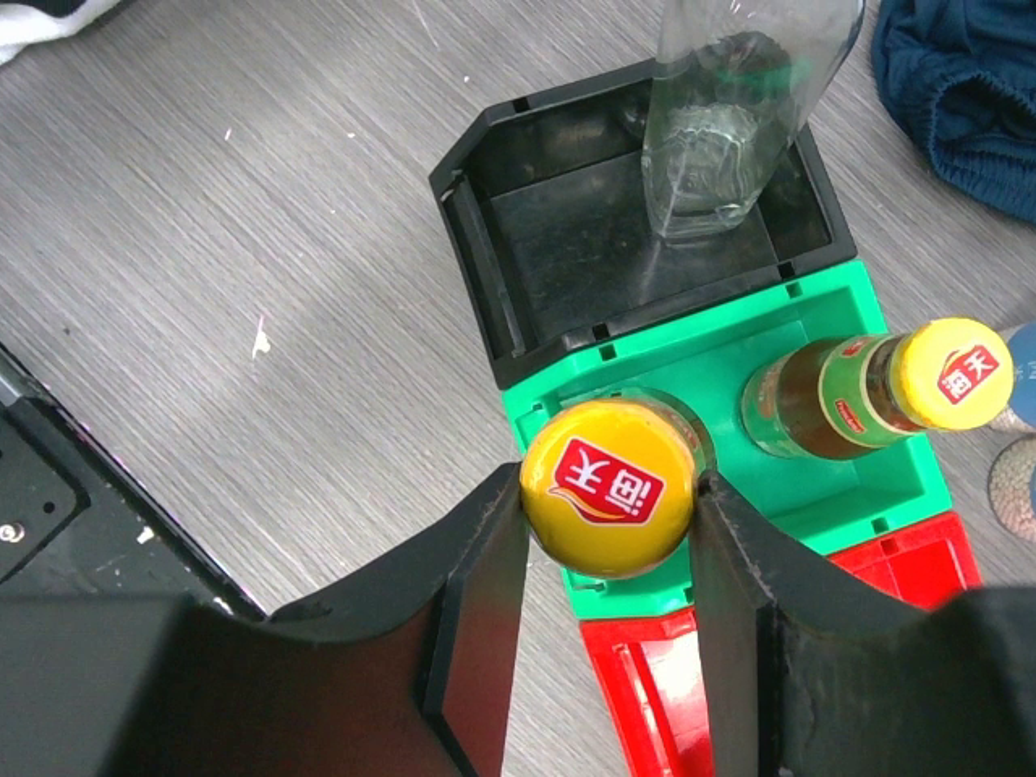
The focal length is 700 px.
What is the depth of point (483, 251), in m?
0.349
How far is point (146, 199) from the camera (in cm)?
38.9
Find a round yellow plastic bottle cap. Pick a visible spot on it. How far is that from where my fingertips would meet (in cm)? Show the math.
Where the fingertips would meet: pixel (605, 482), depth ≈ 14.9 cm
Round yellow plastic bottle cap: pixel (606, 478), depth ≈ 12.6 cm
Ahead = object depth − fingertip depth = 12.6 − 14.9 = -2.3 cm
Right of the fingertips ≈ 0.1 cm
Down from the fingertips ≈ -0.4 cm
Distance = √(ahead² + right² + down²) = √((-2.3)² + 0.1² + (-0.4)²) = 2.3 cm
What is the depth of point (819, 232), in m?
0.328
